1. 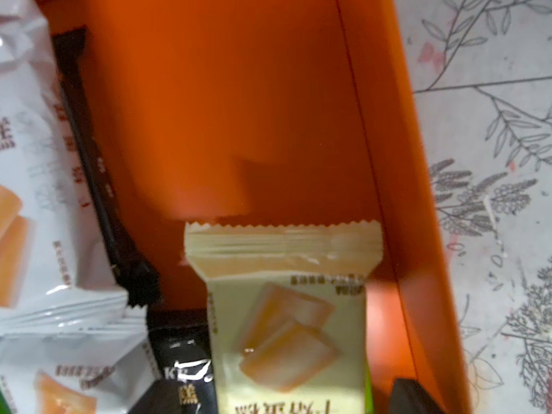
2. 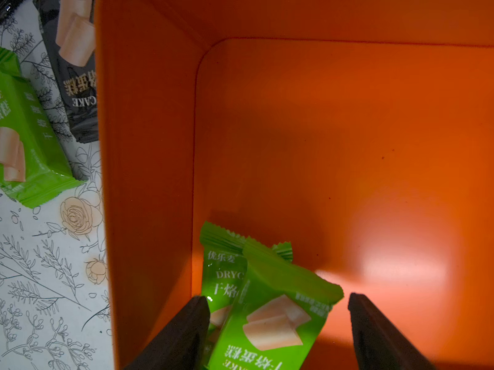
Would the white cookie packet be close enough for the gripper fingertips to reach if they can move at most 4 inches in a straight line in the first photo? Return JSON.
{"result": true}
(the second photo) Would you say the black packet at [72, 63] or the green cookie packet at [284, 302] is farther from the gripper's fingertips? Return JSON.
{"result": "black packet"}
